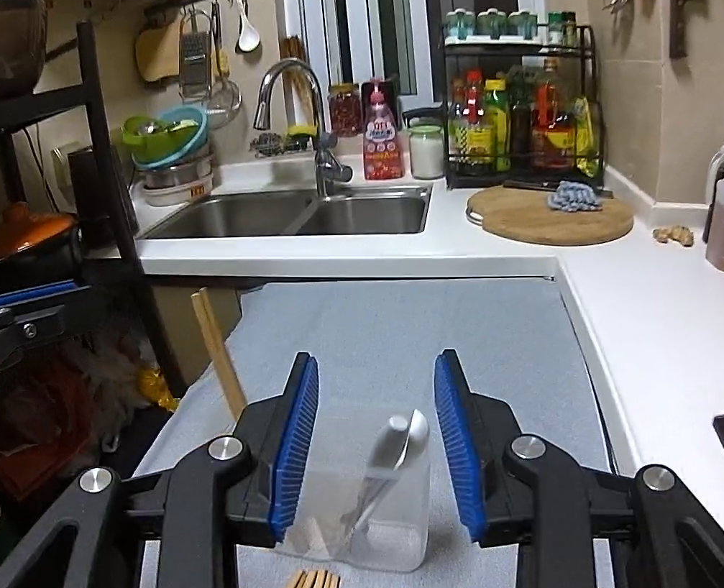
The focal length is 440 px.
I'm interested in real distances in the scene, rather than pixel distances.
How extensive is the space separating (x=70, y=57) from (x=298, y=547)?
126.2 centimetres

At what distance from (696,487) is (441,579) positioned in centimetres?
22.6

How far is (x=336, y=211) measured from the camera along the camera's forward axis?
1126mm

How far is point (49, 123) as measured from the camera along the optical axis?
883 mm

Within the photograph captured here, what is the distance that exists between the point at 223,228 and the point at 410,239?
647 millimetres

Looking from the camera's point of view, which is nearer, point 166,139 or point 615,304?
point 615,304

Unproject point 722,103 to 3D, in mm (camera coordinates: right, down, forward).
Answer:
(666, -336, 549)

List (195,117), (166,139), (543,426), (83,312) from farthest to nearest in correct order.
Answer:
1. (195,117)
2. (166,139)
3. (543,426)
4. (83,312)

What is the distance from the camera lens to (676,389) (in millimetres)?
366

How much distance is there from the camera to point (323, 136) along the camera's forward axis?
1077 millimetres

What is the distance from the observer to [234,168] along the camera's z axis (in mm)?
1324

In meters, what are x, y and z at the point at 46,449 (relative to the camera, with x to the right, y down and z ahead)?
(-0.607, 0.313, 0.652)

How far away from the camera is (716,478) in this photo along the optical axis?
0.261 meters

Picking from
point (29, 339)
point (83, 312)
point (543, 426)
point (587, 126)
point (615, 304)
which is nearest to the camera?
point (29, 339)

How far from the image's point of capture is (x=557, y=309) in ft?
1.979

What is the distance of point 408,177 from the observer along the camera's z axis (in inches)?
46.86

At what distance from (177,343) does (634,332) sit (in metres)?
0.896

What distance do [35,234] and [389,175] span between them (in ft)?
2.932

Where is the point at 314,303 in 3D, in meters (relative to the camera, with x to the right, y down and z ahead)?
(-0.077, 0.016, 0.713)

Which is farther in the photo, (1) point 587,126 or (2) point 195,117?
(2) point 195,117

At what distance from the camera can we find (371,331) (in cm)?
62.6

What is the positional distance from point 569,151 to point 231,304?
33.55 inches

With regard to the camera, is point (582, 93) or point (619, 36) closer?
point (619, 36)
